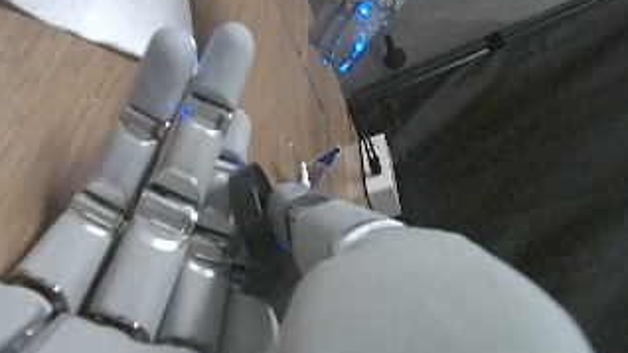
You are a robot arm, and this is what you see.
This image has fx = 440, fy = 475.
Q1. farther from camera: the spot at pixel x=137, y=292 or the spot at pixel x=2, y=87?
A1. The spot at pixel x=2, y=87

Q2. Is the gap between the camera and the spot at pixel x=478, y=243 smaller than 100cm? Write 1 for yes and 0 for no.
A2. 1

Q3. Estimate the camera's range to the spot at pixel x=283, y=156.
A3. Approximately 32.8cm

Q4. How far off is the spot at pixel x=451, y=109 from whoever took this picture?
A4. Approximately 92.5cm

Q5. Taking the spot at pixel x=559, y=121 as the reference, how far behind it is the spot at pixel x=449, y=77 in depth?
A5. Approximately 18.2cm

